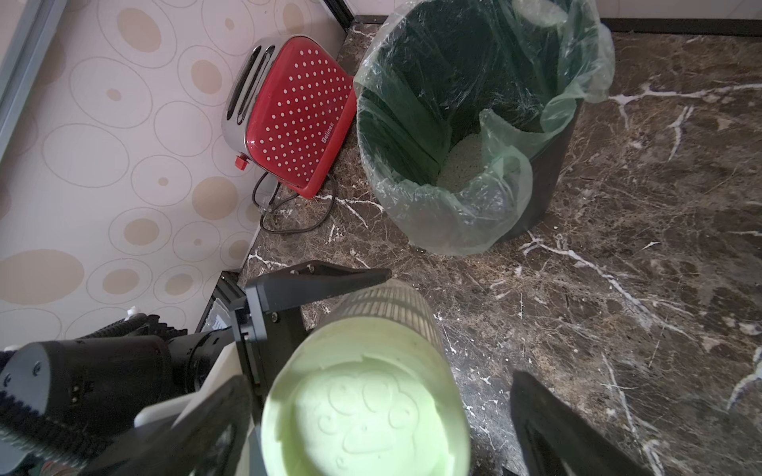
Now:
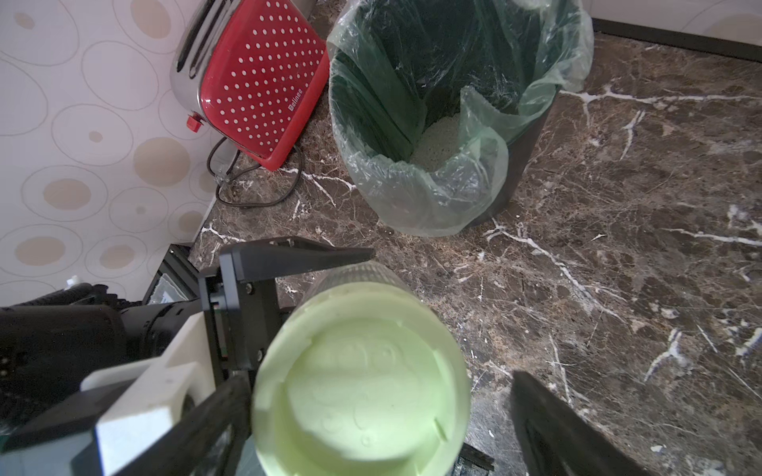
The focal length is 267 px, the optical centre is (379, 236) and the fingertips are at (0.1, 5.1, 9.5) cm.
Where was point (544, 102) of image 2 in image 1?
[566, 116]
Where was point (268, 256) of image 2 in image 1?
[290, 286]
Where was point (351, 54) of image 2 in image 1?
[375, 90]
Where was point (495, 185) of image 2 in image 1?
[520, 202]
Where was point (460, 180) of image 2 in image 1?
[484, 199]
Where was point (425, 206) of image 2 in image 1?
[452, 226]
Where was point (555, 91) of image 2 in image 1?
[576, 105]
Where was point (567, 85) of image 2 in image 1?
[589, 98]
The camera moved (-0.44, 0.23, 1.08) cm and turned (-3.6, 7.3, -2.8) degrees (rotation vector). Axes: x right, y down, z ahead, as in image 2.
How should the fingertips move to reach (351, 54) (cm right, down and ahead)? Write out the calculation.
Match in image 1: (375, 90)
Lens distortion: small, but non-square pixels can throw off triangulation
Depth by eye ≈ 25.5 cm
Right of the camera ≈ -2.7 cm
Down from the camera ≈ -16.3 cm
From the fingertips = (right, down, depth) - fingertips = (-2.7, -16.3, 25.5) - (0.1, 5.1, 9.5) = (-2.8, -21.4, 16.0) cm
Between the fingers? no
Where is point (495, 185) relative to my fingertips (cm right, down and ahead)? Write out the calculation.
Match in image 1: (520, 202)
Lens distortion: small
Corrected for the turn = (520, 202) rotated by (3.6, -7.3, 2.8) degrees = (482, 193)
Parallax in x = 482 - 495 = -13 px
Pixels from centre = 482 - 379 = 103 px
Depth = (focal length · move right - pixels from centre · move ahead) / parallax = (267 · (-0.44) - 103 · 1.08) / (-13) = (-117.48 - 111.24) / (-13) = -228.72 / (-13) = 17.6 cm
Right of the camera ≈ 7.6 cm
Down from the camera ≈ -3.1 cm
From the fingertips = (right, down, depth) - fingertips = (7.6, -3.1, 17.6) - (0.1, 5.1, 9.5) = (7.5, -8.2, 8.1) cm
Between the fingers? no
